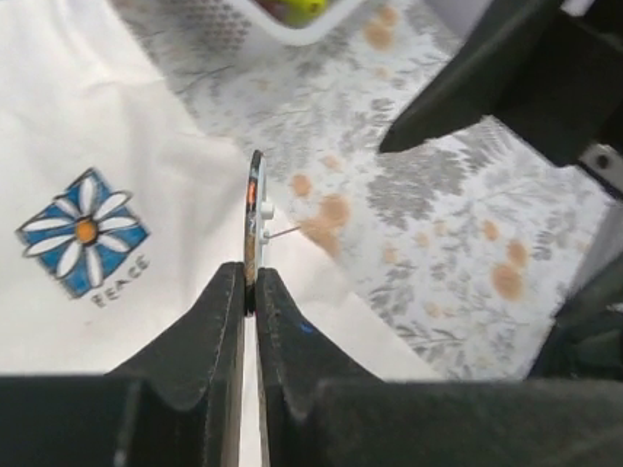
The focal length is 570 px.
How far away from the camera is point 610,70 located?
0.216 metres

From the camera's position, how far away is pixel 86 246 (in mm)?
409

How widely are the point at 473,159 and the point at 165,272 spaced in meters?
0.382

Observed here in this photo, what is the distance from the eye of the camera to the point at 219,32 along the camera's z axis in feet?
1.633

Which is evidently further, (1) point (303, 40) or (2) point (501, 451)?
(1) point (303, 40)

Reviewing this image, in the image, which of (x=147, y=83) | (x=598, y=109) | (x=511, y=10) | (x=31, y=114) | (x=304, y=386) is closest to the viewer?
(x=304, y=386)

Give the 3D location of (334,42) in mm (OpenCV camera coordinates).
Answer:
(24, -206, 613)

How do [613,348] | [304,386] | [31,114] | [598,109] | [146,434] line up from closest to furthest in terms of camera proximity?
[146,434] < [304,386] < [598,109] < [31,114] < [613,348]

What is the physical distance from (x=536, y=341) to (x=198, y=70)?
423mm

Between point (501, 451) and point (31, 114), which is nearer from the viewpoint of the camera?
point (501, 451)

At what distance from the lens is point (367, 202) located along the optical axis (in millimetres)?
555

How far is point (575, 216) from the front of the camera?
0.696 metres

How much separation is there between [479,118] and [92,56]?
35.2 cm

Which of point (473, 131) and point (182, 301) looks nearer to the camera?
point (182, 301)

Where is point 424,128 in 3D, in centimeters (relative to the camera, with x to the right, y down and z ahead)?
(4.0, -3.8, 20.9)

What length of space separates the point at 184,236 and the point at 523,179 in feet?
1.376

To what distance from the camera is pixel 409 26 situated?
68.3 centimetres

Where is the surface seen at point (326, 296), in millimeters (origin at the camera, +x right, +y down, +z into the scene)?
(12, 53, 489)

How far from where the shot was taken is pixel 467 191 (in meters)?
0.626

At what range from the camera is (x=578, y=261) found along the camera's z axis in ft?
2.196

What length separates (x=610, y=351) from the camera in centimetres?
55.4

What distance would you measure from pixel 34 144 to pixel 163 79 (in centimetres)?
11.9

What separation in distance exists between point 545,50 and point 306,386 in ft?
0.661
